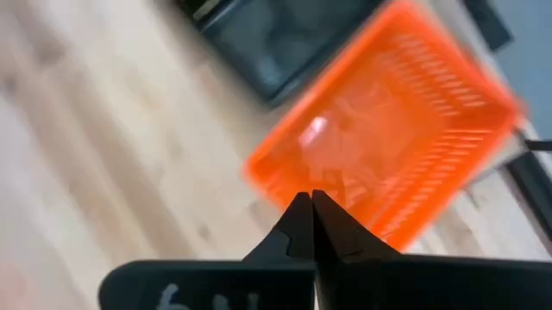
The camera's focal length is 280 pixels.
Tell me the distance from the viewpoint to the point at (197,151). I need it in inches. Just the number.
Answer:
11.4
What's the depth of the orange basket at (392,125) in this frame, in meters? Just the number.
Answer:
0.250
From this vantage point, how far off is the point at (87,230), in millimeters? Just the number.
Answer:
291
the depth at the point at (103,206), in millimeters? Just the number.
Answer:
291
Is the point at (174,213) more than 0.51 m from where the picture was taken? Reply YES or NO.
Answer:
NO
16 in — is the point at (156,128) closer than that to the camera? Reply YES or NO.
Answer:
YES
